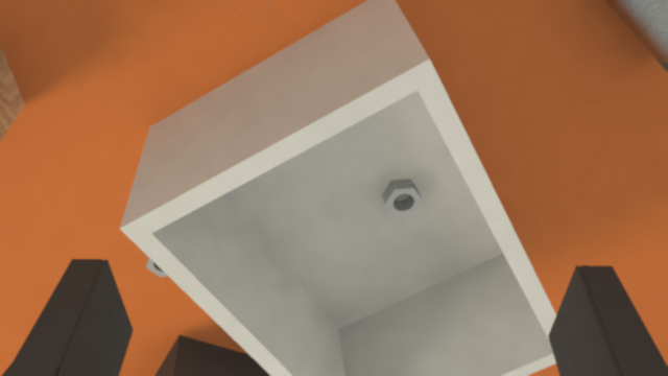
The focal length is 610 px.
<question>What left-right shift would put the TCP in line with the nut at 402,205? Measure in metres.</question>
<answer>Probably 0.030m to the right.</answer>
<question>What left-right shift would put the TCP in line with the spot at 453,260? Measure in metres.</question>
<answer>Probably 0.061m to the right.</answer>
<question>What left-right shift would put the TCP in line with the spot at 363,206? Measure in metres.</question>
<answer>Probably 0.011m to the right.</answer>
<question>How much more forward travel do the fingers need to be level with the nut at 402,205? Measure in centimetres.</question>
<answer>Around 14.8cm to go.</answer>
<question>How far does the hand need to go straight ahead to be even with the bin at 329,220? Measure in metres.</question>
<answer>0.146m along the approach axis.</answer>
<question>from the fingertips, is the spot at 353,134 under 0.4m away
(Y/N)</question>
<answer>Y</answer>
